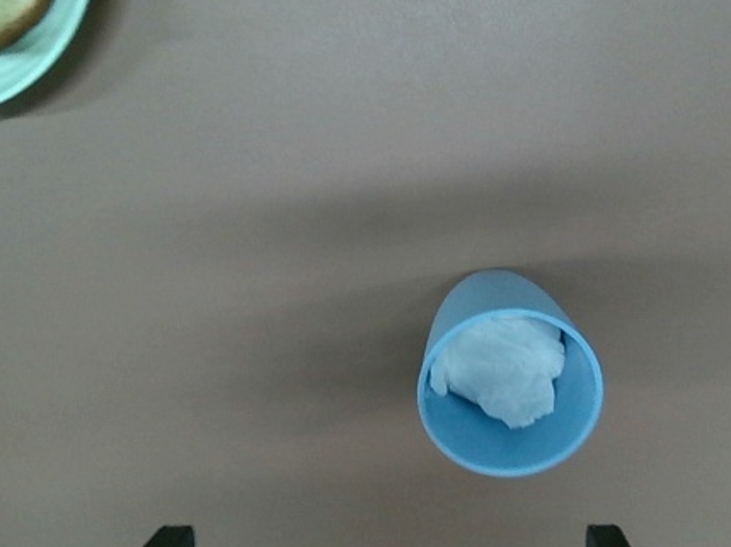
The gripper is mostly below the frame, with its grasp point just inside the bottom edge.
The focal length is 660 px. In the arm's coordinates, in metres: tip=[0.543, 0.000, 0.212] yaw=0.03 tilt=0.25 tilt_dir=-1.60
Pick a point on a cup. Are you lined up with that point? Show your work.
Cup: pixel (481, 443)
Where the gripper would land: (420, 273)
Offset right in the image ~ 0.029 m
Offset up in the image ~ -0.061 m
Image right, in the arm's axes = (cos(yaw), sin(yaw)) = (cos(0.03), sin(0.03)) = (1.000, 0.030)
Image up, in the arm's axes = (-sin(yaw), cos(yaw)) = (-0.030, 1.000)
Move = offset right * image right + offset up * image up = 0.029 * (1.000, 0.030) + (-0.061) * (-0.030, 1.000) = (0.031, -0.060) m
Target = tip + move = (0.543, 0.000) + (0.031, -0.060) = (0.574, -0.060) m
Length of the move = sqrt(0.031**2 + (-0.060)**2) = 0.068 m
Lined up (within 0.02 m)? 0.068 >= 0.02, so no
